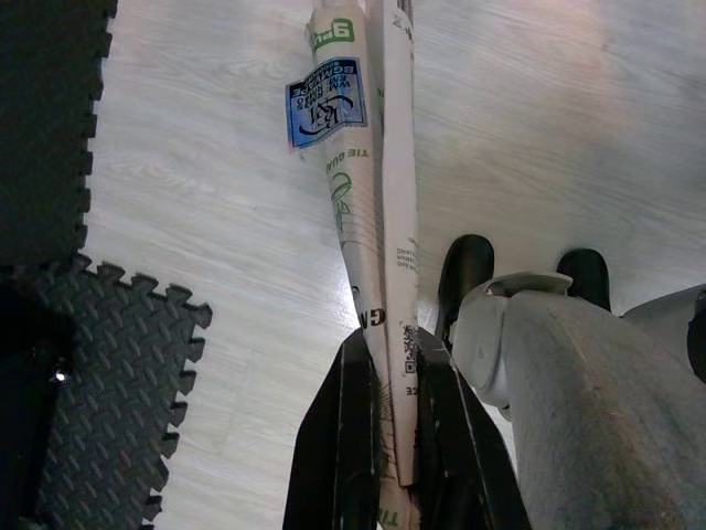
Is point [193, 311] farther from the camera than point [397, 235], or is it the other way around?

Point [193, 311]

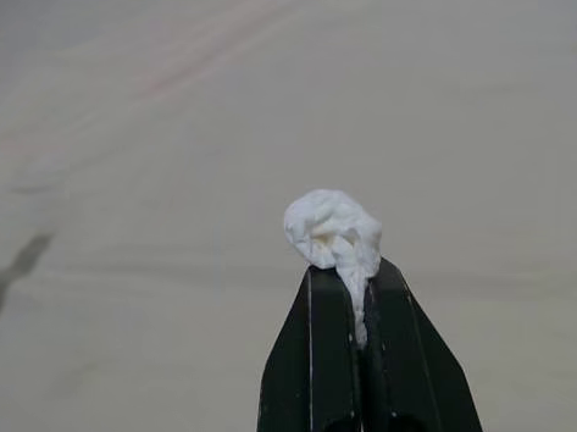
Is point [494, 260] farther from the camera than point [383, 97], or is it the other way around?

Point [383, 97]

